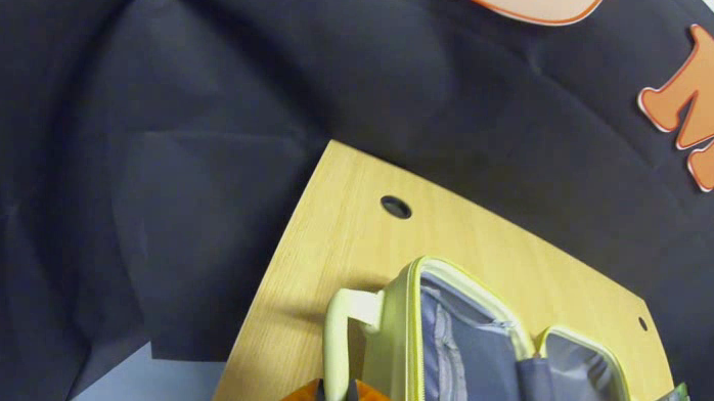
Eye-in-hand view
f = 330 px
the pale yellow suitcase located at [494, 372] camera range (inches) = 11
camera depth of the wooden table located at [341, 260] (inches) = 16
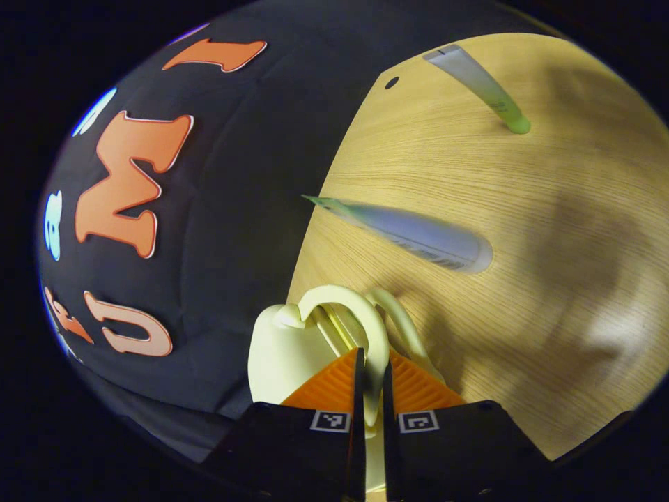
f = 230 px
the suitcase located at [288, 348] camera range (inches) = 7
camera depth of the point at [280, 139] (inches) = 19
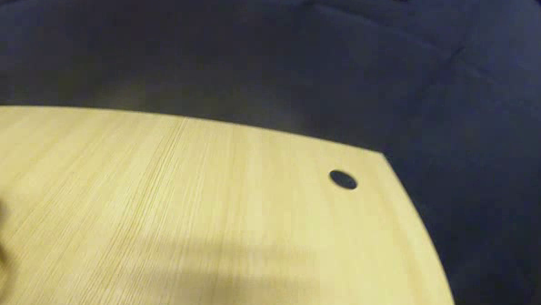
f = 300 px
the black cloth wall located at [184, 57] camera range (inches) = 18
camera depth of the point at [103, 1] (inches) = 15
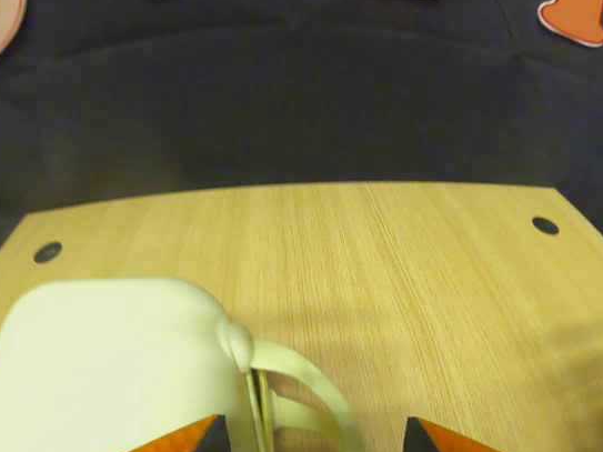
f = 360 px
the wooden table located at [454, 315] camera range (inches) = 16
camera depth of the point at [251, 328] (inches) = 16
